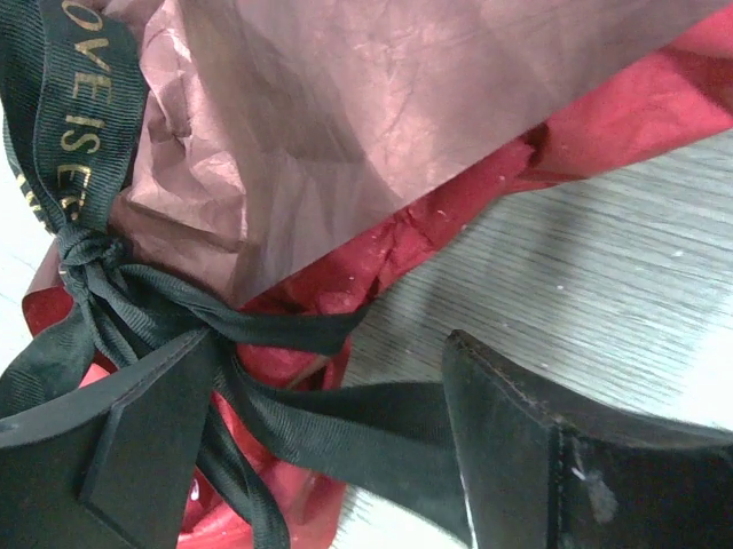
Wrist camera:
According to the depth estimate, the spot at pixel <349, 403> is fourteen centimetres from the camera.
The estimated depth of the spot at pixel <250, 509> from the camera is fourteen centimetres.
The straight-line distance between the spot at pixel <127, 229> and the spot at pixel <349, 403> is eight centimetres.
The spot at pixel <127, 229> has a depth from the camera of thirteen centimetres.
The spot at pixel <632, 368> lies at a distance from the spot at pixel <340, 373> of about nine centimetres.
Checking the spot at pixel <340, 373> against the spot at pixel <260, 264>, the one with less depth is the spot at pixel <260, 264>.
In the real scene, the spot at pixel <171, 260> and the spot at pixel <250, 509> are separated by eight centimetres, point to point.
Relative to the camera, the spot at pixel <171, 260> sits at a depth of thirteen centimetres.
